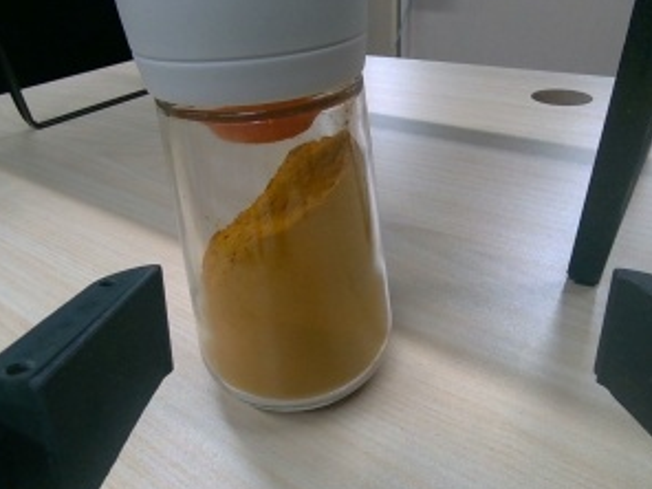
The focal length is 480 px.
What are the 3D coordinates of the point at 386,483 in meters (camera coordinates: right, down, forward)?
(0.017, 0.068, 0.134)

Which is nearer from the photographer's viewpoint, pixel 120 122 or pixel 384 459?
pixel 384 459

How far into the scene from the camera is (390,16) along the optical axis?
5.614ft

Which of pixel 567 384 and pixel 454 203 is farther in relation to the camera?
pixel 454 203

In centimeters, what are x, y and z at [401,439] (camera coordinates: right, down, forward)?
(2.3, 6.0, 14.5)

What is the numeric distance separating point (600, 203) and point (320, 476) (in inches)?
5.64

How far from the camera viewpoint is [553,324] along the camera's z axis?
0.584 ft

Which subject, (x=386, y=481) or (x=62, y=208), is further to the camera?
(x=62, y=208)

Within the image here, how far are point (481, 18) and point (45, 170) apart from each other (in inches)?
59.58

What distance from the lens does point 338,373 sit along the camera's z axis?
5.93 inches

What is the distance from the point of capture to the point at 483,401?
0.501ft

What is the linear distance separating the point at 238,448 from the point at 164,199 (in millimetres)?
180

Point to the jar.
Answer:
(283, 238)

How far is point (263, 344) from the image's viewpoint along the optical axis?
0.14 m

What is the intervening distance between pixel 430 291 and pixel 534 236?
65 millimetres

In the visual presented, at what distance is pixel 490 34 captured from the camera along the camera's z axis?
1520 mm

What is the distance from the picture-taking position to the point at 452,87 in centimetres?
42.0

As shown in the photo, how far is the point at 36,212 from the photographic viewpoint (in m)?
0.29
